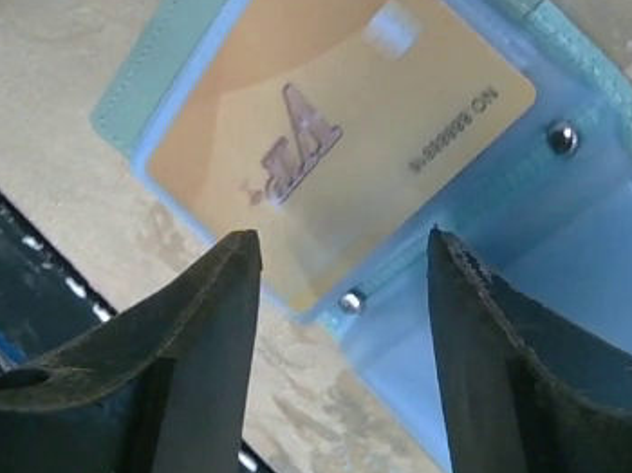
Would a 8.2 millimeters advance along the gripper axis move the fingertips beyond the level of the golden card seen at column 351, row 92? -> nope
Is the card holder seen at column 604, row 224 offset to the right relative to the end effector? -> yep
If the robot picked up the card holder seen at column 604, row 224, would it need to carry it left or right to reach the golden card seen at column 351, row 92? -> left
